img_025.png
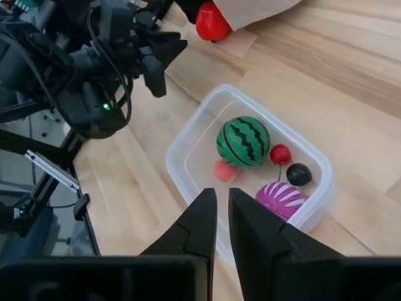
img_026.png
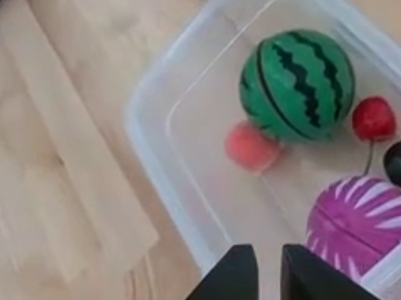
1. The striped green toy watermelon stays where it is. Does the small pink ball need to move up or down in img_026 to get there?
up
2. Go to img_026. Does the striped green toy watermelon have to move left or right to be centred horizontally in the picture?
left
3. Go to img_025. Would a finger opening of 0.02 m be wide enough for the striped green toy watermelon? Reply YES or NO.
NO
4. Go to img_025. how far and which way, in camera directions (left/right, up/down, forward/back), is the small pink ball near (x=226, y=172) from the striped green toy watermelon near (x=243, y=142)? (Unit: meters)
left 0.013 m; down 0.036 m; forward 0.047 m
